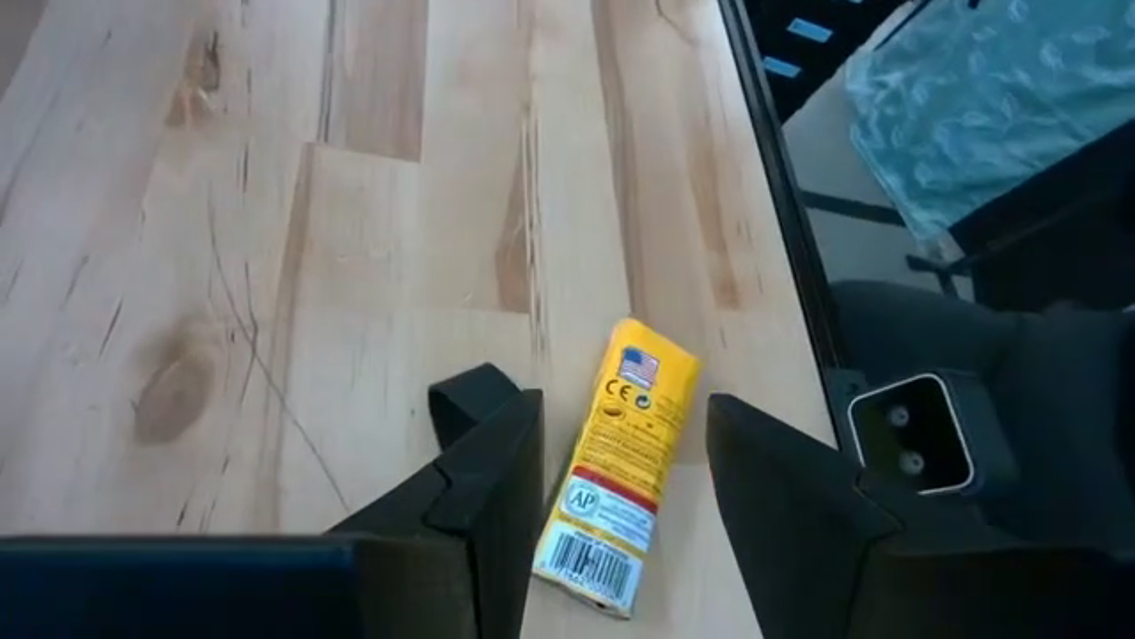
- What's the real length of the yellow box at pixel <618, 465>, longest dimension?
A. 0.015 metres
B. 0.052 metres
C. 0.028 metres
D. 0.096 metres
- D.
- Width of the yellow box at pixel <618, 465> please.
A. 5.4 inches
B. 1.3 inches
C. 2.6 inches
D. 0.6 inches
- B.
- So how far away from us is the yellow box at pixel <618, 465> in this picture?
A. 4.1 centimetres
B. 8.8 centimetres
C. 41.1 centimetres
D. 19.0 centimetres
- D.
